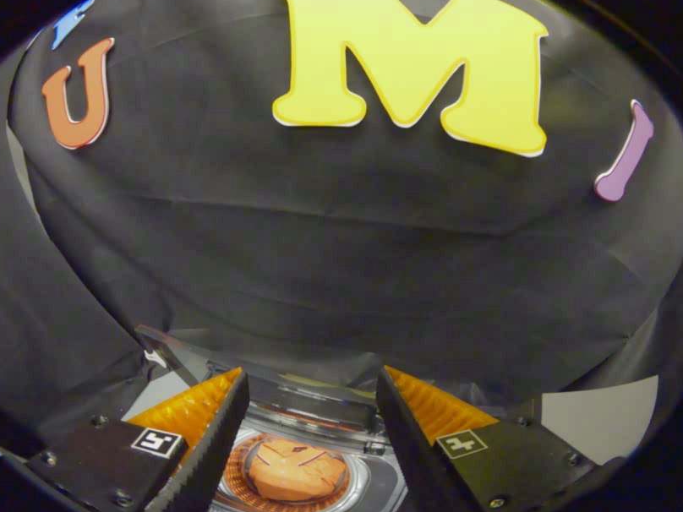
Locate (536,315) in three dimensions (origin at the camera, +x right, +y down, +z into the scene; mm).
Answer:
(479, 156, 517)

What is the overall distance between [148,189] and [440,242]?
1.952 ft

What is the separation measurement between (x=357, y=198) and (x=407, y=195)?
0.074 m

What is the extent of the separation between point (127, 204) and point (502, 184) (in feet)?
2.559

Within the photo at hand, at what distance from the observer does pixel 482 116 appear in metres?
0.260

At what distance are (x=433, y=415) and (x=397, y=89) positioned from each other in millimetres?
349

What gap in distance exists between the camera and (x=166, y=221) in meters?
0.521

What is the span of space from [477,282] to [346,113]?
41.4 cm

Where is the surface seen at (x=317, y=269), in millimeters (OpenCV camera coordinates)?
(-47, 30, 537)

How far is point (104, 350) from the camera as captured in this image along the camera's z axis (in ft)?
2.355

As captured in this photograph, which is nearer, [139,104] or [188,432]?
[188,432]

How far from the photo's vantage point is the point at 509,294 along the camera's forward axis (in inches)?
19.38

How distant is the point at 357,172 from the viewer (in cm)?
37.1

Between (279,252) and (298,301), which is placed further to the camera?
(298,301)

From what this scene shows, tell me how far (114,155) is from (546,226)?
0.876 m

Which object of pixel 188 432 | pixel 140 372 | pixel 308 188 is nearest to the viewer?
pixel 188 432

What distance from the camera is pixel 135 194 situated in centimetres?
47.6

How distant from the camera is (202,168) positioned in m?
0.404

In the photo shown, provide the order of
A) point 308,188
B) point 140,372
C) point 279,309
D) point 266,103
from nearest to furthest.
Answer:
point 266,103 → point 308,188 → point 279,309 → point 140,372

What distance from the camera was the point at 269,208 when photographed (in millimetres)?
446

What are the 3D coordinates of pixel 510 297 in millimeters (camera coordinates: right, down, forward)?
(368, 97, 497)

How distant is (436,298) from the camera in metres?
0.538
